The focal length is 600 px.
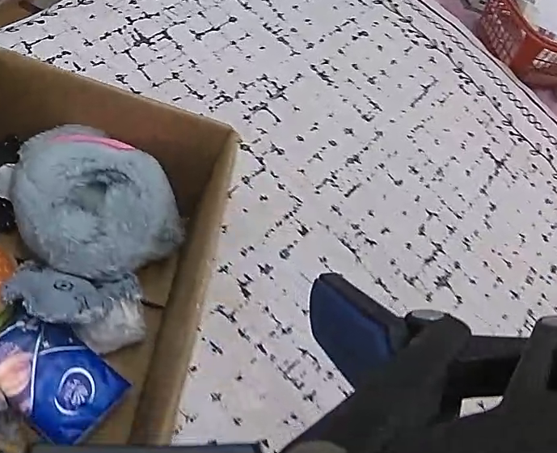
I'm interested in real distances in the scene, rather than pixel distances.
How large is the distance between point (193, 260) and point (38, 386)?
0.332ft

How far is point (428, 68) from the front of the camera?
54.8 cm

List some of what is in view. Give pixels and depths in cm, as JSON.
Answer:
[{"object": "checked bedspread", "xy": [375, 116], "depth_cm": 49.2}, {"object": "red basket", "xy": [545, 44], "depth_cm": 58.1}]

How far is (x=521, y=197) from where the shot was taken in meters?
0.520

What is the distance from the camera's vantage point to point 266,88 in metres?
0.469

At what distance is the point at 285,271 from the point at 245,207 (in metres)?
0.052

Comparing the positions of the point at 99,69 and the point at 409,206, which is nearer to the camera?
the point at 99,69

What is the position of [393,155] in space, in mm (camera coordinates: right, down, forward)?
(94, -55, 484)

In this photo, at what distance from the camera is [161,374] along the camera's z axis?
28.4cm

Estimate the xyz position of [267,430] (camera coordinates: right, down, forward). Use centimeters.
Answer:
(-0.2, 11.9, 33.8)

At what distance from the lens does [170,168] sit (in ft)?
1.094

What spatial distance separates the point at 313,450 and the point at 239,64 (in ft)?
1.419

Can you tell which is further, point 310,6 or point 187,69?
point 310,6

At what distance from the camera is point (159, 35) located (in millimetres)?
450

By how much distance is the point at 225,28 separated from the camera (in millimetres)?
481

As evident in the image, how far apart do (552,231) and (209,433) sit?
14.16 inches

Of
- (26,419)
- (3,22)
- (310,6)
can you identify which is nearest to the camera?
(26,419)

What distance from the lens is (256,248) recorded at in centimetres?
39.9
